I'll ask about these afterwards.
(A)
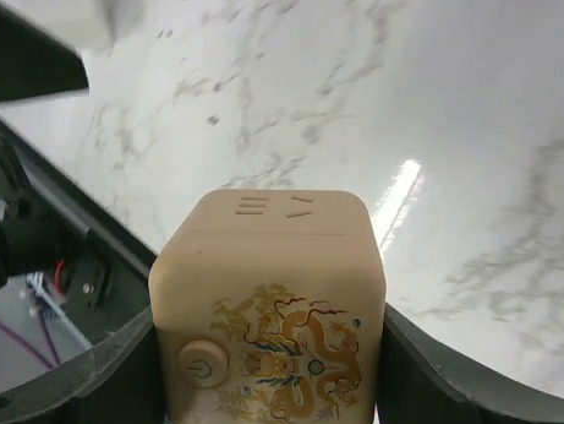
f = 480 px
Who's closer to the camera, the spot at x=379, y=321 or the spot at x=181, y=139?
the spot at x=379, y=321

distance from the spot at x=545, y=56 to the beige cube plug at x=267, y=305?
8.9 inches

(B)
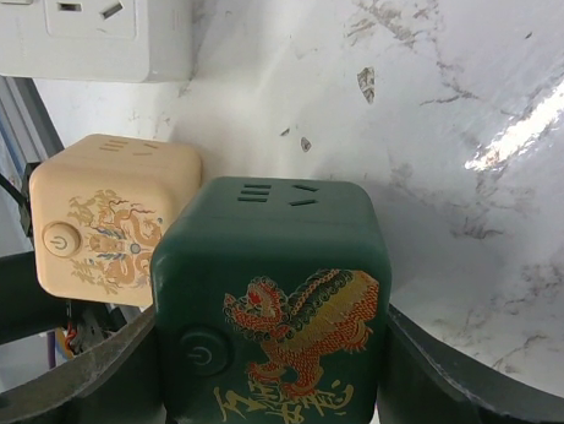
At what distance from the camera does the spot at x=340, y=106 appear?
6.5 inches

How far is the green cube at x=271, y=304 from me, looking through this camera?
4.3 inches

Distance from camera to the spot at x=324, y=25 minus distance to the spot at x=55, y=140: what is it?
-8.0 inches

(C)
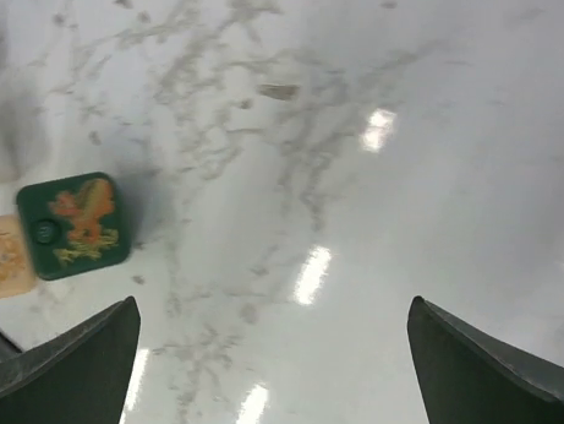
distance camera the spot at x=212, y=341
12.5 inches

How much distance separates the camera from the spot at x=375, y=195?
9.9 inches

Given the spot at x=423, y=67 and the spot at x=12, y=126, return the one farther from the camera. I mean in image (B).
the spot at x=12, y=126

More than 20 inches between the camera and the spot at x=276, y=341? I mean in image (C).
no

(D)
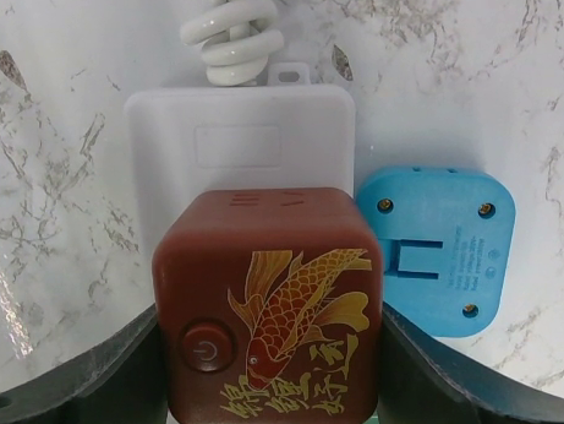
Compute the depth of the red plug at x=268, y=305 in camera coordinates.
4.6 inches

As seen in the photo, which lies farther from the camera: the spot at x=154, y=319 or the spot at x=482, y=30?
the spot at x=482, y=30

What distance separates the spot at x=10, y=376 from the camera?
8.9 inches

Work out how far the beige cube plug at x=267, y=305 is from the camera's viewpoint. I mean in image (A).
4.3 inches

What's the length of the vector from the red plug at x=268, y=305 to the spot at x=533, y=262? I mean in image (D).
5.6 inches

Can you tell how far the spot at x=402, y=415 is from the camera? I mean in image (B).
4.1 inches

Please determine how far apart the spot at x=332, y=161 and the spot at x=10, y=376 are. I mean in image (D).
7.4 inches

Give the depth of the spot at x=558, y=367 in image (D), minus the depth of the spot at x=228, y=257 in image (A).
4.2 inches

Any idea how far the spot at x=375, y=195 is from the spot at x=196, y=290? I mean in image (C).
5.4 inches

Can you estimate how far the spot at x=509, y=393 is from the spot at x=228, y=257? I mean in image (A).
2.5 inches

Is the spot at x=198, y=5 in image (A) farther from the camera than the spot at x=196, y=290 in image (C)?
yes

